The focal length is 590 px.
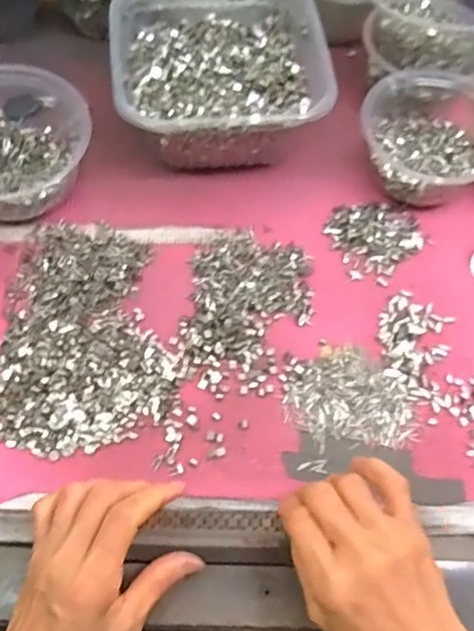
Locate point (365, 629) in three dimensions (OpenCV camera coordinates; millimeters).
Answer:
(66, 163, 299)

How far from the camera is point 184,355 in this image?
0.44 metres

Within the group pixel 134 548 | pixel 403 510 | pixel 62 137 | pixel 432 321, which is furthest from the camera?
pixel 62 137

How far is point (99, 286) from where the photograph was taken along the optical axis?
0.46m

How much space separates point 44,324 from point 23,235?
92mm

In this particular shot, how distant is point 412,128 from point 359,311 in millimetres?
187

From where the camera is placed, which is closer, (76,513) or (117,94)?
(76,513)

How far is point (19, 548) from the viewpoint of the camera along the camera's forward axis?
0.38m

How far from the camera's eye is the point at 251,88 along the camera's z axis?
20.76 inches

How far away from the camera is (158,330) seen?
17.71 inches

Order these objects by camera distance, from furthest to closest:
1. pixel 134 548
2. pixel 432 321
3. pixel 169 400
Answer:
pixel 432 321 > pixel 169 400 > pixel 134 548

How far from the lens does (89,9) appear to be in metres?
0.58

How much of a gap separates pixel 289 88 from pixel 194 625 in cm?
42.6

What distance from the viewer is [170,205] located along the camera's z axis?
527mm

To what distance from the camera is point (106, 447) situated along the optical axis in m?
0.40

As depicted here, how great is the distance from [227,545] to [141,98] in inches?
13.89

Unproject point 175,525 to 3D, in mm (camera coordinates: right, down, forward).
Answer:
(-39, 134, 370)

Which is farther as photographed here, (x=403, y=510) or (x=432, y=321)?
(x=432, y=321)

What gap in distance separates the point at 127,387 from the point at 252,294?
12.0 centimetres

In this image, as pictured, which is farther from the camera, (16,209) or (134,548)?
(16,209)

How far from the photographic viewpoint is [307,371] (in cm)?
43.7

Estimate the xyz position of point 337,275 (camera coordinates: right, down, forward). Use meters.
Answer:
(0.081, -0.032, 0.482)

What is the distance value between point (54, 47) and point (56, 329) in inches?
13.44
